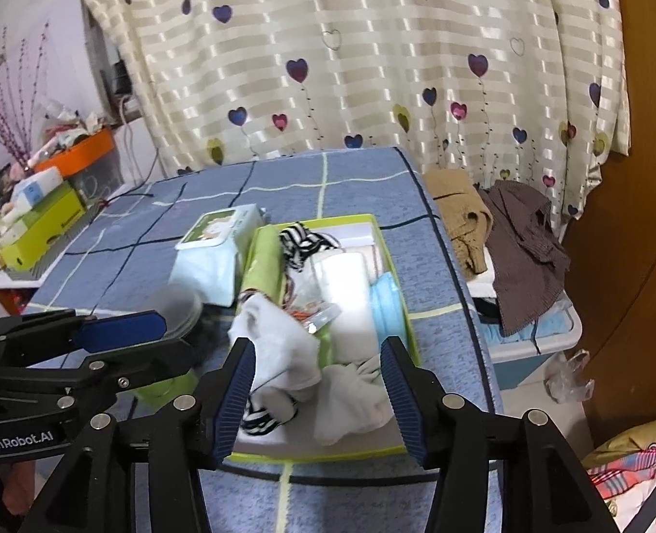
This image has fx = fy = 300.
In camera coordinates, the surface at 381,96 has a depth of 25.1 inches.
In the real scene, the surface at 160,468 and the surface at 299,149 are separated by 30.7 inches, point to point.
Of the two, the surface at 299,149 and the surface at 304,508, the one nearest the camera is the surface at 304,508.
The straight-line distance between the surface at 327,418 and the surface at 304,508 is 3.0 inches.
